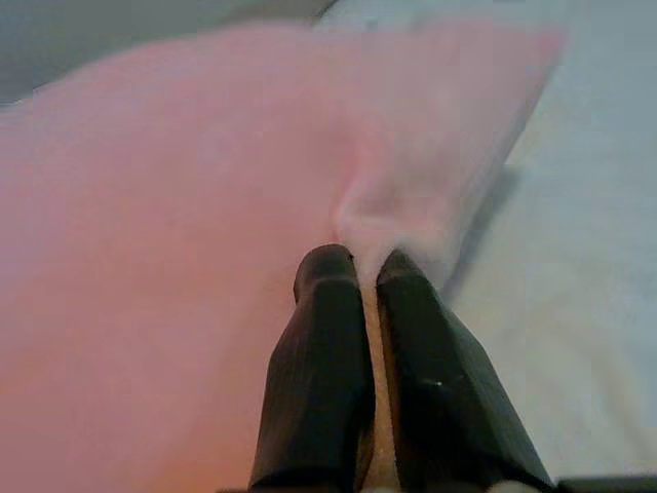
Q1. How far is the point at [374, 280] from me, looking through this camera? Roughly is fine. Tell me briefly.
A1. Estimated at 0.08 metres.

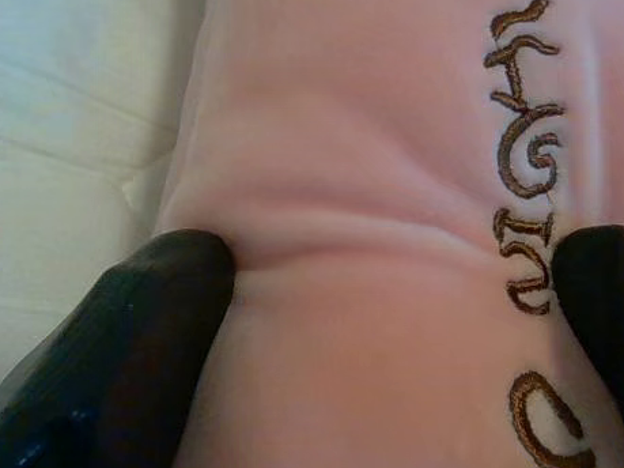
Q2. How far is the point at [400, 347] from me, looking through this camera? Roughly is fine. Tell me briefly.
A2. Estimated at 0.08 metres.

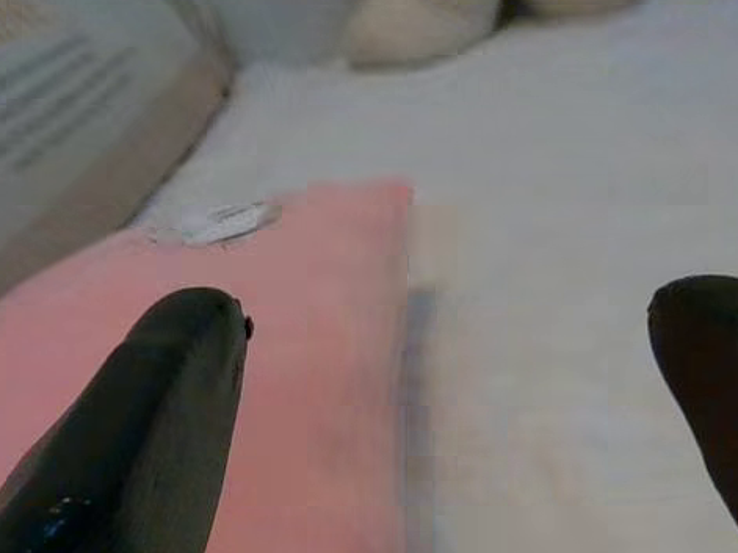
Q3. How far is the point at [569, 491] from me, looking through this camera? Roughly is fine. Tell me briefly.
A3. Estimated at 0.28 metres.

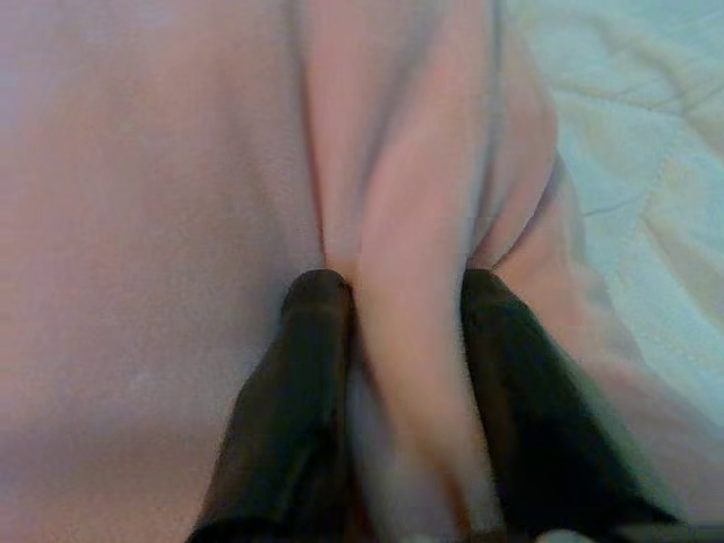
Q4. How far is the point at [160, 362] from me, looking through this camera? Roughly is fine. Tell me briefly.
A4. Estimated at 0.08 metres.

